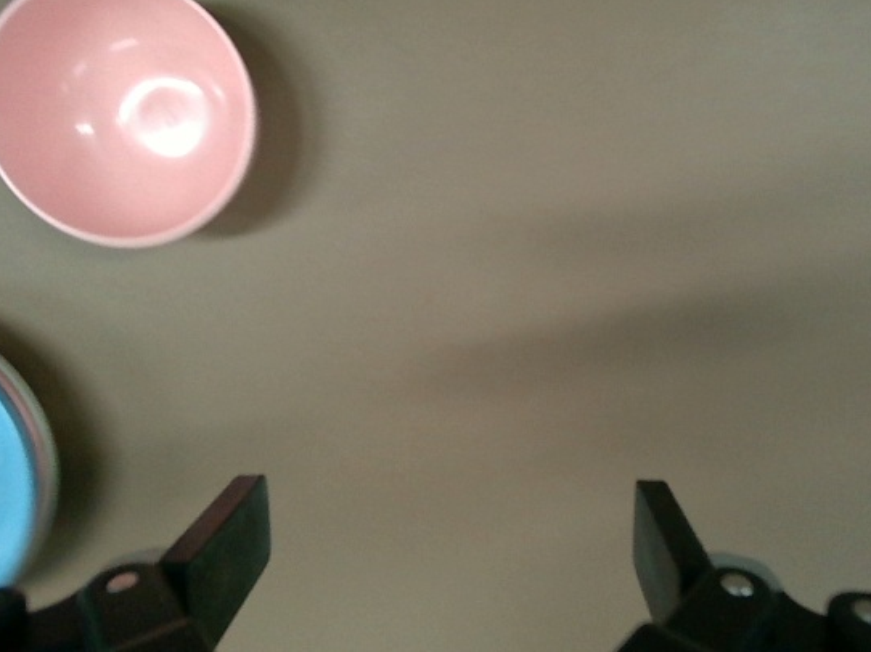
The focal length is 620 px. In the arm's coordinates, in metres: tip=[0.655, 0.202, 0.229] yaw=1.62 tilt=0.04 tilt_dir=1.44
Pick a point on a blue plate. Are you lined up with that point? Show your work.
Blue plate: at (5, 484)
Where the gripper would land: (465, 321)
Offset right in the picture ≈ -0.269 m
Offset up in the picture ≈ -0.085 m
Picture right, in the arm's axes = (cos(yaw), sin(yaw)) = (cos(1.62), sin(1.62)) = (-0.049, 0.999)
Picture up, in the arm's axes = (-sin(yaw), cos(yaw)) = (-0.999, -0.049)
Move = offset right · picture right + offset up · picture up = -0.269 · (-0.049, 0.999) + (-0.085) · (-0.999, -0.049) = (0.098, -0.265) m
New position = tip + move = (0.655, 0.202) + (0.098, -0.265) = (0.753, -0.063) m
Distance to move = √(0.098² + (-0.265)²) = 0.283 m
Lined up (within 0.02 m)? 0.283 ≥ 0.02, so no
